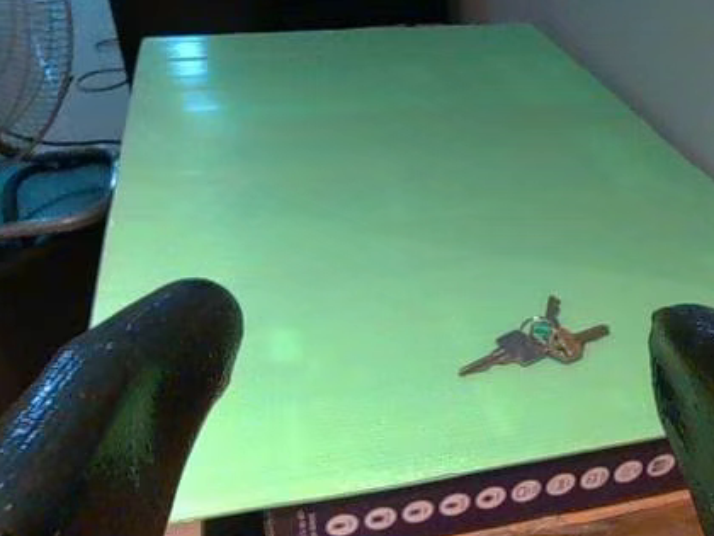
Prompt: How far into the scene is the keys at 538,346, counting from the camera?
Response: 378 mm

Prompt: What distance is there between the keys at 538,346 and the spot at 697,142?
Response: 284 mm

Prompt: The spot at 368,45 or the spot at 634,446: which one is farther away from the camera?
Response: the spot at 368,45

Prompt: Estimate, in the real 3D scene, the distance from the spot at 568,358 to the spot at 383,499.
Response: 127 mm

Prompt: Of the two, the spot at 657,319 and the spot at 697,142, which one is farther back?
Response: the spot at 697,142

